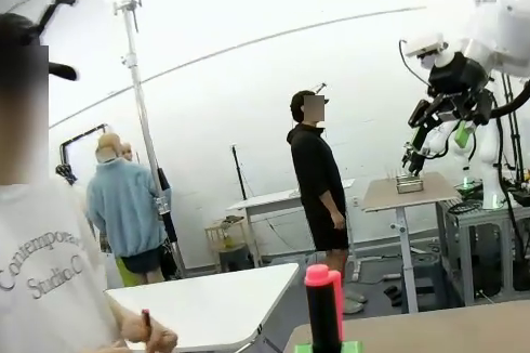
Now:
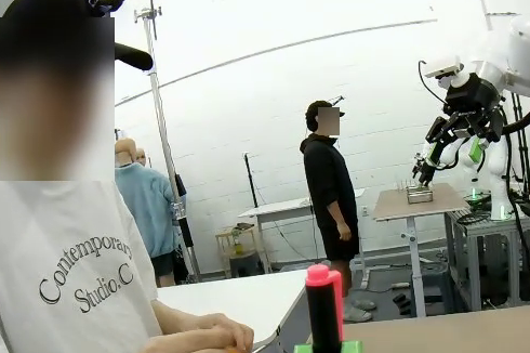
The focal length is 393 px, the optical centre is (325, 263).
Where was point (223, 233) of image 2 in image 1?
[212, 226]
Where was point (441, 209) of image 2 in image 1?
[432, 198]
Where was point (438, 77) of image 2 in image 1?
[420, 56]
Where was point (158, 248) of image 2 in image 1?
[144, 243]
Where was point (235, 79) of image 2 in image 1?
[222, 71]
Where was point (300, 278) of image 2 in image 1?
[288, 272]
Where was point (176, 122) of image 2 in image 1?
[163, 116]
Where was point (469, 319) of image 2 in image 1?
[463, 315]
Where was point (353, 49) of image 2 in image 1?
[341, 38]
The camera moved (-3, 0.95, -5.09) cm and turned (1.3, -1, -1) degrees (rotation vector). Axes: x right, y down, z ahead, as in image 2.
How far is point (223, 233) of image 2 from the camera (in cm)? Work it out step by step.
Same point in image 1: (212, 226)
Lens distortion: small
With the camera's turn undone = (212, 226) rotated by (-1.3, 1, 1) degrees = (220, 233)
Parallax in x = 220 - 223 = -3 px, too small to triangulate
Depth by eye ~ 421.0 cm
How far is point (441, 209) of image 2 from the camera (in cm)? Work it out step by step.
Same point in image 1: (432, 198)
Lens distortion: small
With the camera's turn undone = (432, 198) rotated by (-1.3, 1, 1) degrees = (440, 209)
Parallax in x = 440 - 441 = -1 px, too small to triangulate
Depth by eye ~ 231.1 cm
